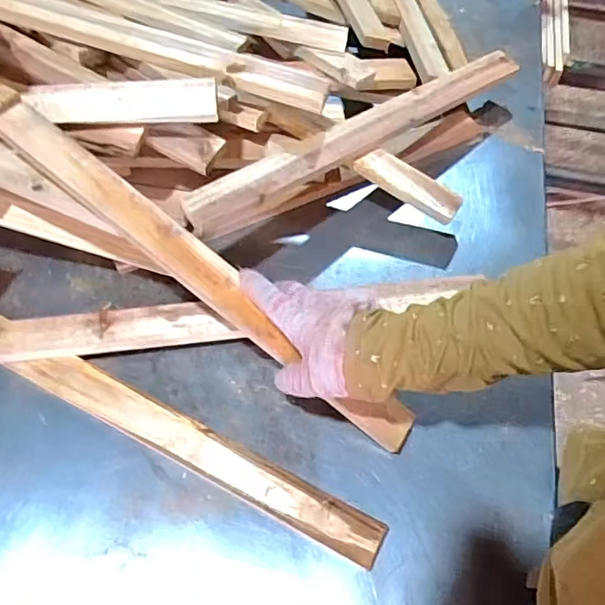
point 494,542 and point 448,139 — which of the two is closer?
point 494,542

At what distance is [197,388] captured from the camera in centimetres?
53.0

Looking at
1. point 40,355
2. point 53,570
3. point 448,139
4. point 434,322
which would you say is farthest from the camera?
point 448,139

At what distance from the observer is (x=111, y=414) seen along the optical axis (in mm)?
500

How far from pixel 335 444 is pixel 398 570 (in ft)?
0.379

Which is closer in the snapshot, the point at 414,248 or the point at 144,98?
the point at 144,98

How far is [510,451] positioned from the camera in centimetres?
49.6

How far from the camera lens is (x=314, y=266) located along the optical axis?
613 mm

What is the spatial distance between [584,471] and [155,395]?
1.233 ft

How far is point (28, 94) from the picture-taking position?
51.5 centimetres

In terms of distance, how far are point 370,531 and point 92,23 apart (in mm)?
566

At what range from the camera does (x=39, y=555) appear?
0.452 metres

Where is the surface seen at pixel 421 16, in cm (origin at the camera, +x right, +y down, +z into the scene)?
(17.7, -42.5, 80.4)

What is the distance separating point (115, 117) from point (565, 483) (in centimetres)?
50.8

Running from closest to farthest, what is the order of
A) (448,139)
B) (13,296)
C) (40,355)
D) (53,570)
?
1. (53,570)
2. (40,355)
3. (13,296)
4. (448,139)

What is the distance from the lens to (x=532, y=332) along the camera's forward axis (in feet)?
1.183

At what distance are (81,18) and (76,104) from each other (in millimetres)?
128

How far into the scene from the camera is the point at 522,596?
429mm

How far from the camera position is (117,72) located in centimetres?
60.1

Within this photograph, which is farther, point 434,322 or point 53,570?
point 53,570

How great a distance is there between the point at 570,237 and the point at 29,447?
1.545 m

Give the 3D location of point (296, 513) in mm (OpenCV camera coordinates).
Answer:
(-5, 176, 450)

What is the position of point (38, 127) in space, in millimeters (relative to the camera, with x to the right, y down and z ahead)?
(-237, -157, 485)
